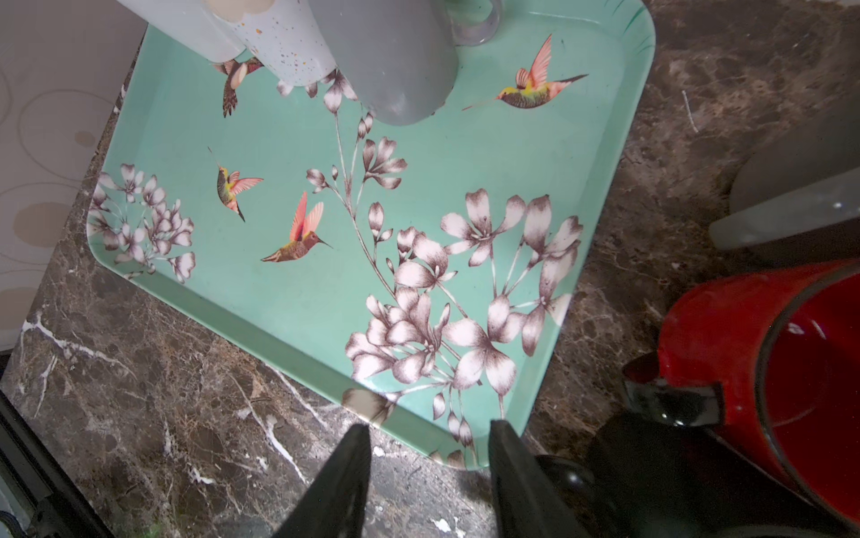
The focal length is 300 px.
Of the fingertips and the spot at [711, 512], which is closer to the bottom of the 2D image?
the spot at [711, 512]
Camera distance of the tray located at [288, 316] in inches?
9.8
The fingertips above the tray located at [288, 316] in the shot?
no
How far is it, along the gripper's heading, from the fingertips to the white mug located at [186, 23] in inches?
9.5
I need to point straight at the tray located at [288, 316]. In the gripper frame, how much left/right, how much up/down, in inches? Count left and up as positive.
[4.5, -2.4]
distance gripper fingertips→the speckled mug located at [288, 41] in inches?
10.2
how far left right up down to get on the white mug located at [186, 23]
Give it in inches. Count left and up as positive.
[7.6, 5.6]
